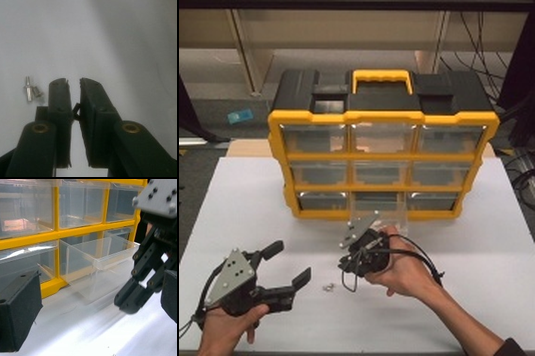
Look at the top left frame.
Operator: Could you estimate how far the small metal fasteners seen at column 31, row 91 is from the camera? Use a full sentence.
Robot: The camera is separated from the small metal fasteners seen at column 31, row 91 by 6.7 in.
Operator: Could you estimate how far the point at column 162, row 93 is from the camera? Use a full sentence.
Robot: The camera is separated from the point at column 162, row 93 by 7.5 in.
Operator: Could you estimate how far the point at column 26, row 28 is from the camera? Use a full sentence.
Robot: The camera is separated from the point at column 26, row 28 by 7.4 in.
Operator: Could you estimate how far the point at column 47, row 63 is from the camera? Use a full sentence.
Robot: The camera is separated from the point at column 47, row 63 by 7.1 in.
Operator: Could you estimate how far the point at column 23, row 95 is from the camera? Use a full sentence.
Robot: The camera is separated from the point at column 23, row 95 by 6.6 in.
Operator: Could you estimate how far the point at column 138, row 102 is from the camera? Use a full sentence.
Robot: The camera is separated from the point at column 138, row 102 by 7.2 in.
